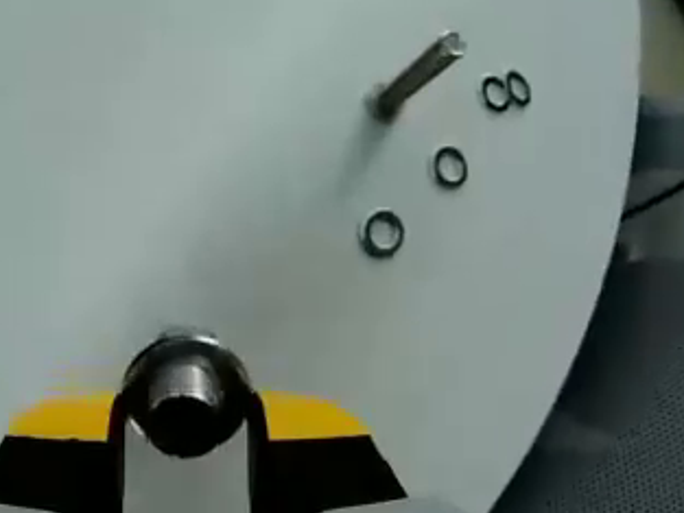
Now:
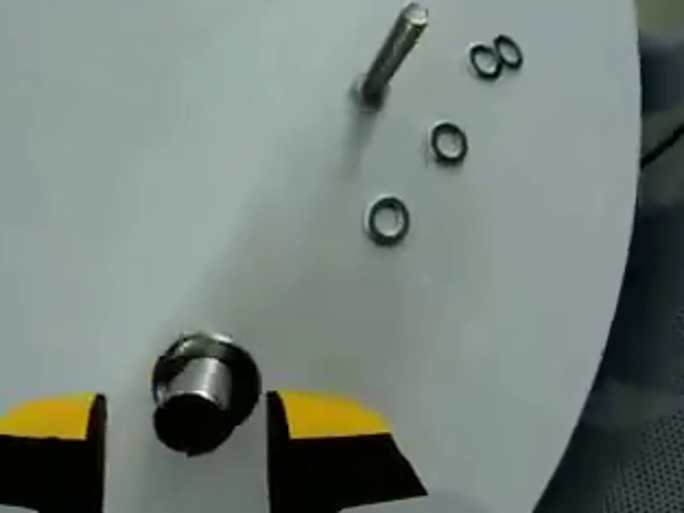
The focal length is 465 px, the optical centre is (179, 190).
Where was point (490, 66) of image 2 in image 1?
[500, 99]
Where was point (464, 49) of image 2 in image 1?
[477, 78]
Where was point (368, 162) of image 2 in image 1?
[371, 175]
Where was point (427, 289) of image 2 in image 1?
[410, 305]
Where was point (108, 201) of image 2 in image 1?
[107, 177]
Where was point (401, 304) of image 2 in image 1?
[384, 317]
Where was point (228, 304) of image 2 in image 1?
[208, 294]
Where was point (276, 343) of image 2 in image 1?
[256, 339]
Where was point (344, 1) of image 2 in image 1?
[368, 10]
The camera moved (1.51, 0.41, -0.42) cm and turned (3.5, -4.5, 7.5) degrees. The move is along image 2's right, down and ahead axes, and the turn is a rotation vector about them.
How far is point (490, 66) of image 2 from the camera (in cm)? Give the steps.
Same point in image 1: (500, 99)
Lens distortion: too large to triangulate
Depth ≈ 17.6 cm
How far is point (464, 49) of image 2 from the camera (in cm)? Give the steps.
Same point in image 1: (477, 78)
Lens distortion: too large to triangulate
Depth ≈ 18.0 cm
